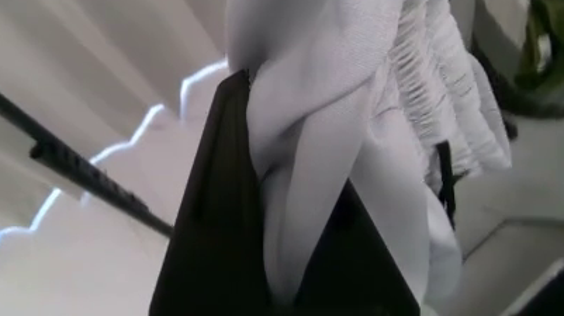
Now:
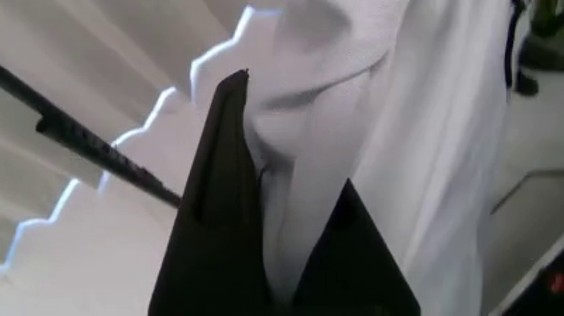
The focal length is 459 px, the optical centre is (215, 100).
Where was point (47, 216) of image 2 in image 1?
[27, 226]
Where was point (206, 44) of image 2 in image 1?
[198, 63]
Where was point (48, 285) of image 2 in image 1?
[23, 296]
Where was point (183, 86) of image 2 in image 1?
[172, 103]
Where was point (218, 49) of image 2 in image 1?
[211, 70]
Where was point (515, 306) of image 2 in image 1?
out of view
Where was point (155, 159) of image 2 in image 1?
[140, 175]
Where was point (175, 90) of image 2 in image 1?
[163, 107]
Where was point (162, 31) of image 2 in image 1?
[156, 49]
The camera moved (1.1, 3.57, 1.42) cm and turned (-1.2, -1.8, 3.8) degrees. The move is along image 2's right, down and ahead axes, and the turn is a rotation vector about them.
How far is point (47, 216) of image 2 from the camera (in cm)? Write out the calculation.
In image 1: (27, 226)
Lens distortion: small
Corrected for the turn = (27, 226) rotated by (1.2, 1.8, -3.8) degrees = (53, 226)
Parallax in y = 226 − 216 = 10 px
Pixels from centre = 226 − 100 = 126 px
Depth = (focal length × move down − pixels from centre × move ahead) ÷ parallax = (459 × 3.57 − 126 × 1.42) ÷ 10 = (1638.63 − 178.92) ÷ 10 = 1459.71 ÷ 10 = 146.0 cm
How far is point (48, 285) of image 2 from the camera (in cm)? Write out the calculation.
In image 1: (23, 296)
Lens distortion: small
Corrected for the turn = (23, 296) rotated by (1.2, 1.8, -3.8) degrees = (54, 294)
Parallax in y = 294 − 285 = 9 px, too small to triangulate
Depth ≈ 135.4 cm
